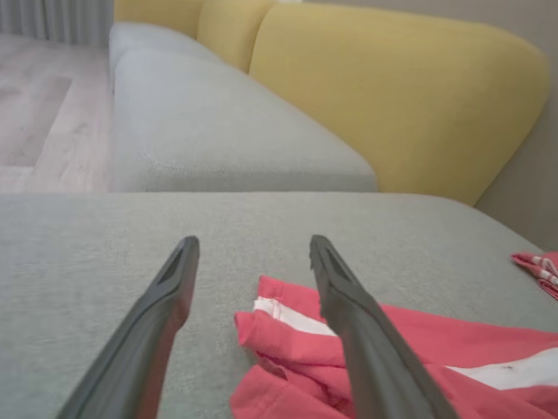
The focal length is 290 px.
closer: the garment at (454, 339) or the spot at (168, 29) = garment at (454, 339)
